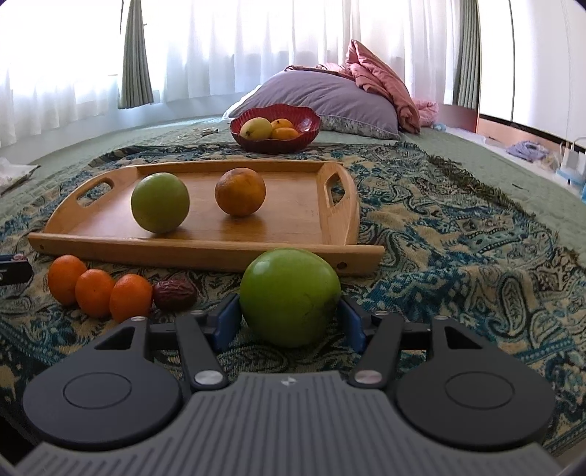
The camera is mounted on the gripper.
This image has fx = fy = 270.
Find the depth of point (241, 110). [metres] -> 1.03
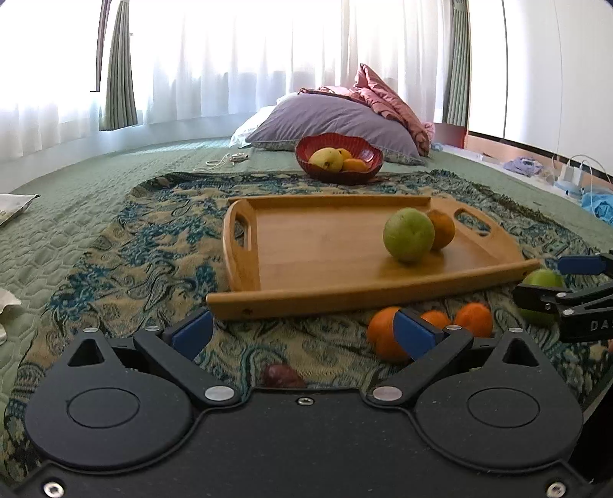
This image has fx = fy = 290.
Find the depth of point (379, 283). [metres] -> 0.23
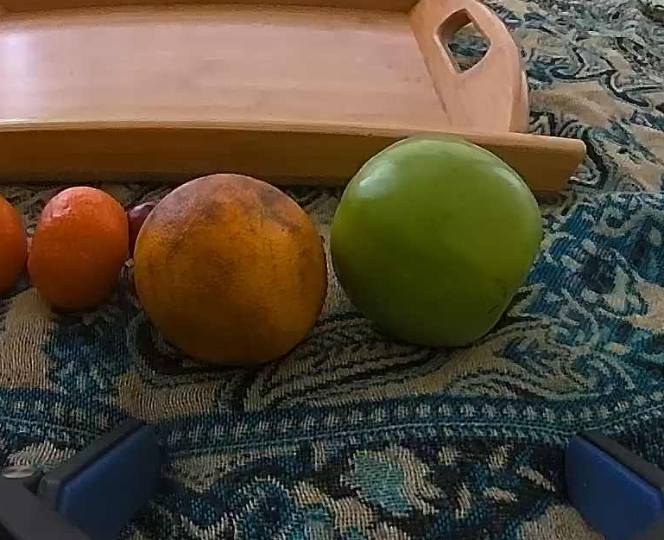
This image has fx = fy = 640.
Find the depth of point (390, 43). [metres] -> 0.37
